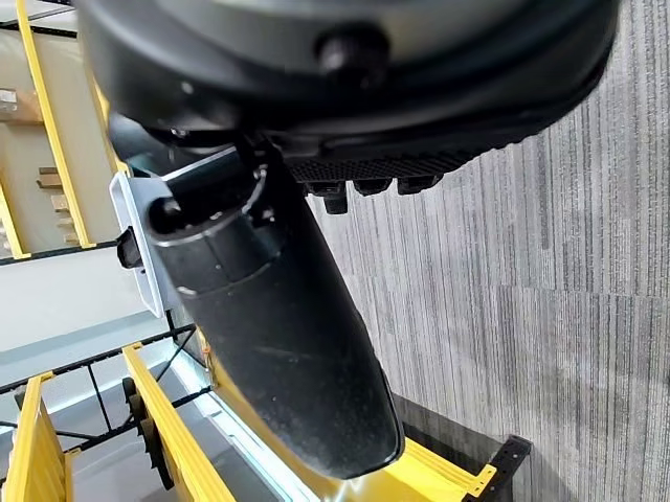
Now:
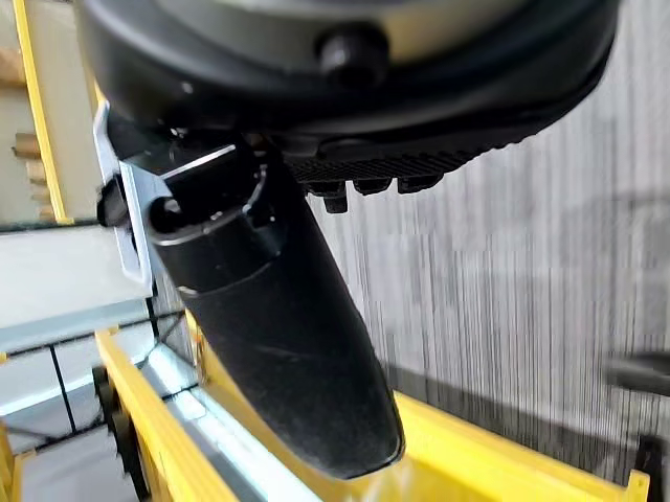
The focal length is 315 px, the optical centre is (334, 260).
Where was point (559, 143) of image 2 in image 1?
[466, 214]
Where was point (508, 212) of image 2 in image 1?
[437, 261]
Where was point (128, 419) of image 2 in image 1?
[152, 423]
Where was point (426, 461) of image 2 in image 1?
hidden
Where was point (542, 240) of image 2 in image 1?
[461, 285]
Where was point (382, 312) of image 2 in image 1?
hidden
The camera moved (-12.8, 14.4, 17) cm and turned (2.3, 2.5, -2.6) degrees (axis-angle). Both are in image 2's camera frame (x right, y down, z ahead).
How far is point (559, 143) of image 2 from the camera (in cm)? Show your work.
Same point in image 1: (466, 214)
Lens distortion: small
Without the rotation = (466, 214) rotated by (-2.3, -2.5, 2.6) degrees = (451, 233)
Disparity in x = 451 - 559 = -108 px
Pixels from centre = 451 - 334 = 117 px
Depth = (focal length × move right - pixels from centre × move ahead) / disparity = (315 × (-12.8) - 117 × 17) / (-108) = (-4032 - 1989) / (-108) = -6021 / (-108) = 55.8 cm
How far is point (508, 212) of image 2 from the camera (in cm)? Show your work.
Same point in image 1: (437, 261)
Lens distortion: small
Without the rotation = (437, 261) rotated by (-2.3, -2.5, 2.6) degrees = (422, 278)
Disparity in x = 422 - 508 = -86 px
Pixels from centre = 422 - 334 = 88 px
Depth = (focal length × move right - pixels from centre × move ahead) / disparity = (315 × (-12.8) - 88 × 17) / (-86) = (-4032 - 1496) / (-86) = -5528 / (-86) = 64.3 cm
